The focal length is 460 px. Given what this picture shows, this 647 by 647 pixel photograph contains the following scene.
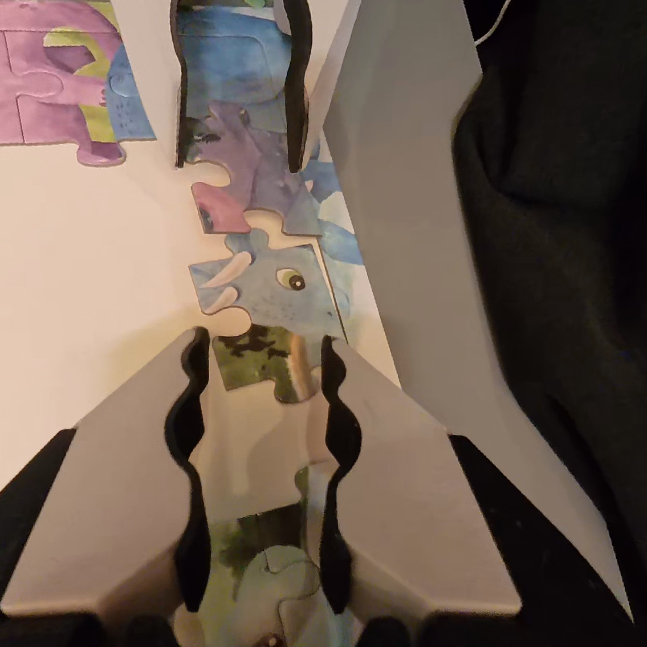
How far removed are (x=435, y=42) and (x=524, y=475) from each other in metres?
0.196

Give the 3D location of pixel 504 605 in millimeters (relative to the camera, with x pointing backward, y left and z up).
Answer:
(-62, -25, -40)

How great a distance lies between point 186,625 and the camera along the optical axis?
0.385 feet

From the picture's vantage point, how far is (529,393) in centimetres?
17.9

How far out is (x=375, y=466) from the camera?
85 millimetres

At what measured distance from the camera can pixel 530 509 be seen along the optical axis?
78mm

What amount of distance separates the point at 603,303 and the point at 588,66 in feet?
0.276

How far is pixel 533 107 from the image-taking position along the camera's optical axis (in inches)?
7.84

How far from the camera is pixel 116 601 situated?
56 mm

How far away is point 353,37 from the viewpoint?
0.222 m

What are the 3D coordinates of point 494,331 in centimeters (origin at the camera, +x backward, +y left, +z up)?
(-19.2, -6.6, -0.6)

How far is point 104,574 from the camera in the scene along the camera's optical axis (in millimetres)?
59

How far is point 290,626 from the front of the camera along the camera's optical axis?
127 millimetres

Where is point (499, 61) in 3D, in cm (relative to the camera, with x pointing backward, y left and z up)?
(-23.7, -7.7, 11.4)
